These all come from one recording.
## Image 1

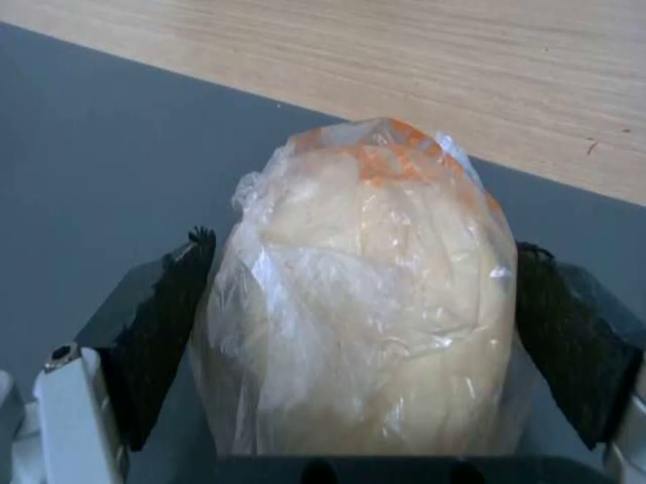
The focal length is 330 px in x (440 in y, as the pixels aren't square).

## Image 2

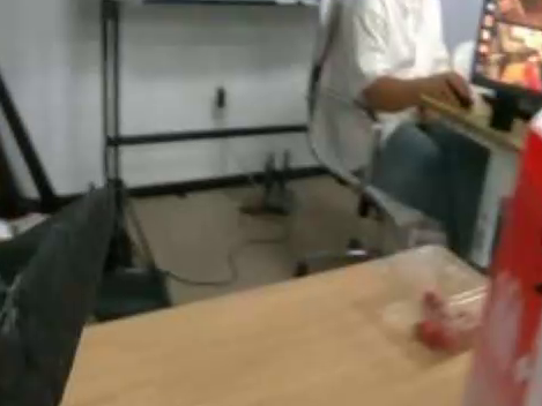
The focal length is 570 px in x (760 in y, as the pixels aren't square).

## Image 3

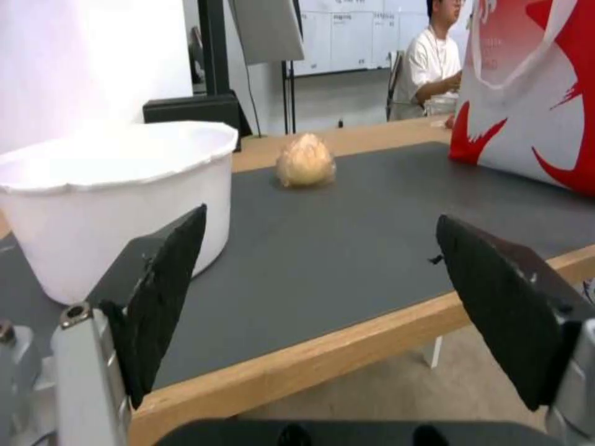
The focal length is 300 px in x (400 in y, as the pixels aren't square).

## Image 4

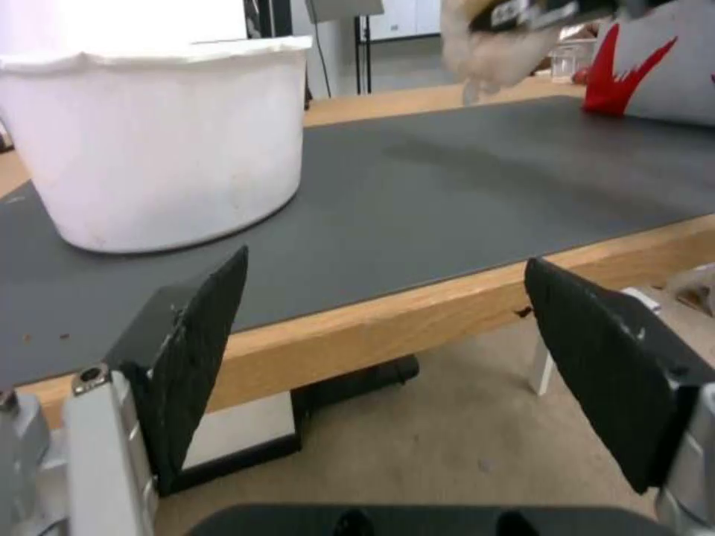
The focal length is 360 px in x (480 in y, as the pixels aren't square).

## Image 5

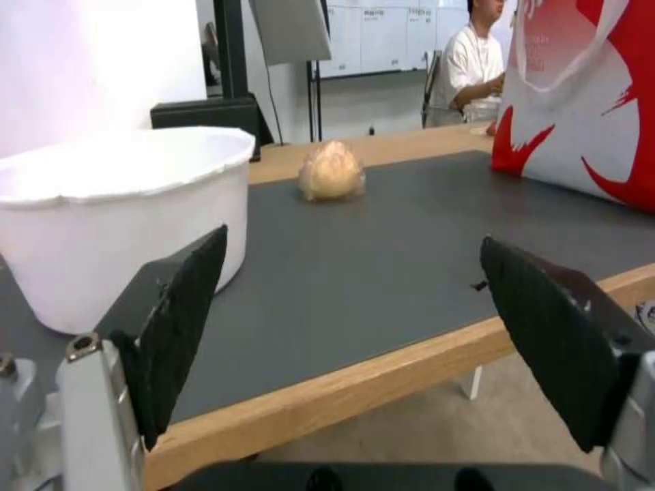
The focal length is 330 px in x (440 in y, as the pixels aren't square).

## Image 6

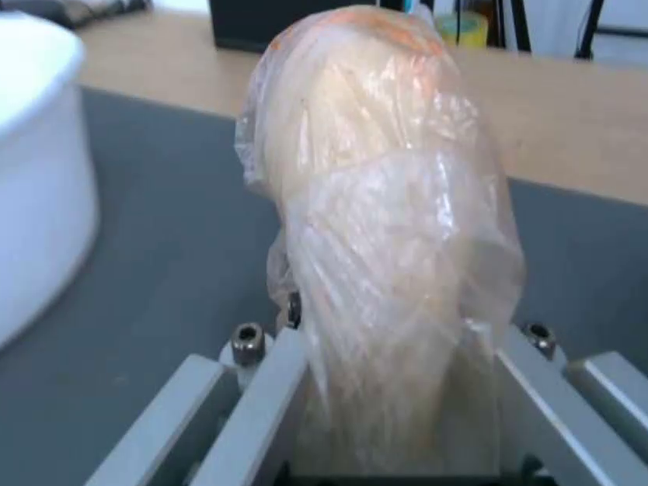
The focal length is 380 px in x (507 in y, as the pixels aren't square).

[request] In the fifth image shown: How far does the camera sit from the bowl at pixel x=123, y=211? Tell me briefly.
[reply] Close to 23.0cm.
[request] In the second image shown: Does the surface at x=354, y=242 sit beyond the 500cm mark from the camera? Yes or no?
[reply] No
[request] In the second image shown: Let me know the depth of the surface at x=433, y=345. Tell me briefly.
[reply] 70.9cm or so.
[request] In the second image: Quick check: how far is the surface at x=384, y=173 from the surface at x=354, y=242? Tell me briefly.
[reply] I'd say 76.6cm.
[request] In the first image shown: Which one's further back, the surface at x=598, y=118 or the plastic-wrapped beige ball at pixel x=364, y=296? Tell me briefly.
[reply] The surface at x=598, y=118 sits farther back.
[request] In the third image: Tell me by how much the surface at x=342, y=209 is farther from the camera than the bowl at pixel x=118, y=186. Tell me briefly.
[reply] My estimate is 20.6cm.
